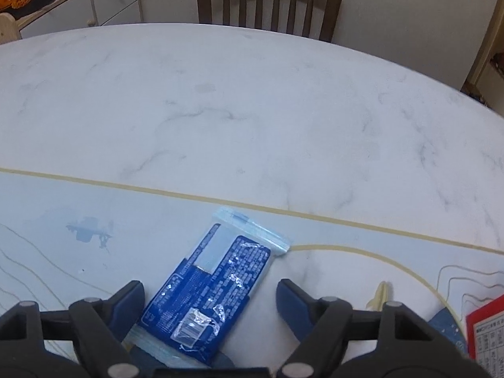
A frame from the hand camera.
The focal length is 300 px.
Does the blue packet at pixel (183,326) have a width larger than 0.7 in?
Yes.
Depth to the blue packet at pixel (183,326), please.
14.0 cm.
